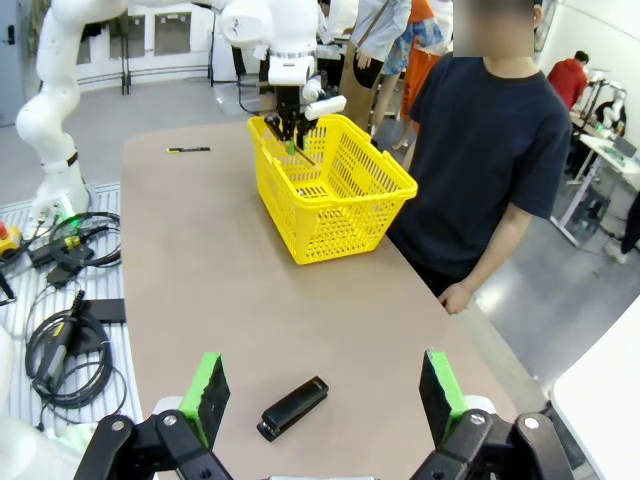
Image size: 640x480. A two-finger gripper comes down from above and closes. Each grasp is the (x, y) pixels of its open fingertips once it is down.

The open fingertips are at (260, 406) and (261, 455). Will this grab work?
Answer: No

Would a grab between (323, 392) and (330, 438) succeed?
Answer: No

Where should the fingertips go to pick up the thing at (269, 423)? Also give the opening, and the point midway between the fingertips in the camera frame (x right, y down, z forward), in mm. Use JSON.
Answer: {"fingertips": [[277, 397], [308, 426]], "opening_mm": 65, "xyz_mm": [-41, 242, 505]}

